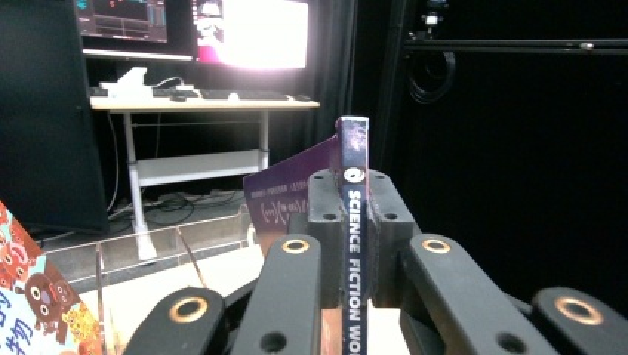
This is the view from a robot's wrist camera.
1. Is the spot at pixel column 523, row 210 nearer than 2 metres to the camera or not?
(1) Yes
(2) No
(1) Yes
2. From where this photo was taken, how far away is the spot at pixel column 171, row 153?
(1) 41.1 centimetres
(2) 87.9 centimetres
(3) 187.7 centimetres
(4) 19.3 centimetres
(3) 187.7 centimetres
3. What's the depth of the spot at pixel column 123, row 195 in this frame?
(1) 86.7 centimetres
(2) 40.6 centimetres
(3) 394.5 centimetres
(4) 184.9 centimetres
(4) 184.9 centimetres
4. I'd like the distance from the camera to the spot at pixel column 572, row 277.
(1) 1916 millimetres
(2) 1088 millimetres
(2) 1088 millimetres
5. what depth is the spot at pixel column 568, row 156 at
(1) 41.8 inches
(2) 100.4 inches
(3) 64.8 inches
(1) 41.8 inches
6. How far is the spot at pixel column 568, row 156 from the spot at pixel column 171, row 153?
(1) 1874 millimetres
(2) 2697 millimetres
(1) 1874 millimetres
